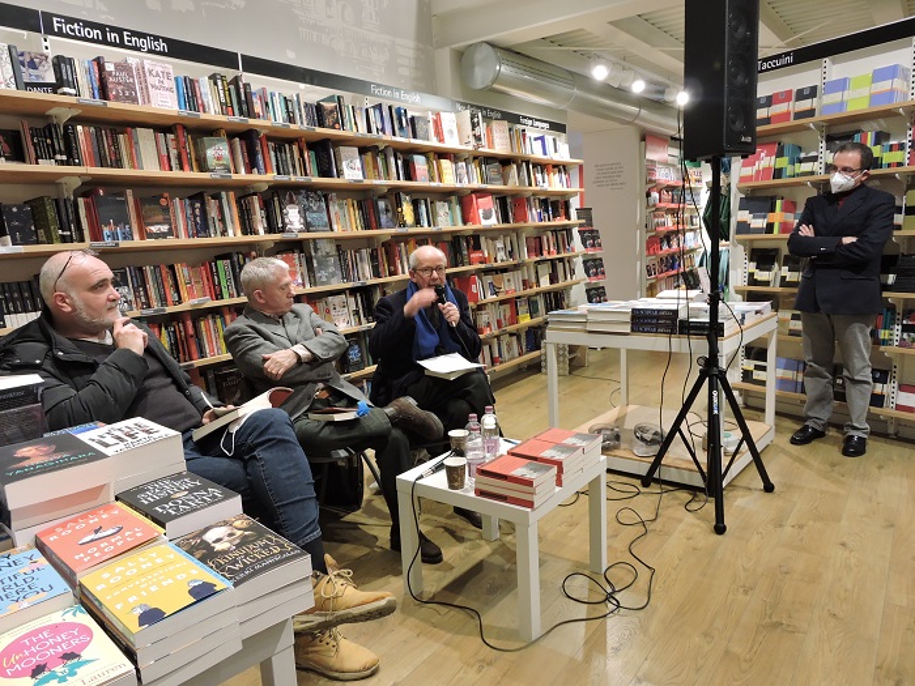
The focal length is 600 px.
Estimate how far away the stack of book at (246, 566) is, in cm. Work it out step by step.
Edge pixels: (218, 522), (296, 615)
Real span ≈ 22.3 cm
Apparent span = √((296 − 218)² + (615 − 522)²) = 121 px
Distance from the camera = focal length × real span / apparent span = 600 × 22.3 / 121 = 110.6 cm
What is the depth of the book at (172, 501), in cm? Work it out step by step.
Edge pixels: (117, 497), (242, 513)
Real span ≈ 26.0 cm
Apparent span = √((242 − 117)² + (513 − 497)²) = 126 px
Distance from the camera = focal length × real span / apparent span = 600 × 26.0 / 126 = 123.8 cm
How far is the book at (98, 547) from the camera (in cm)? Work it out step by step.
Edge pixels: (50, 563), (138, 513)
Real span ≈ 18.7 cm
Apparent span = √((138 − 50)² + (563 − 513)²) = 101 px
Distance from the camera = focal length × real span / apparent span = 600 × 18.7 / 101 = 111.1 cm
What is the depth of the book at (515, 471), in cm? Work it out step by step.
Edge pixels: (478, 468), (556, 474)
Real span ≈ 25.8 cm
Apparent span = √((556 − 478)² + (474 − 468)²) = 78 px
Distance from the camera = focal length × real span / apparent span = 600 × 25.8 / 78 = 198.5 cm
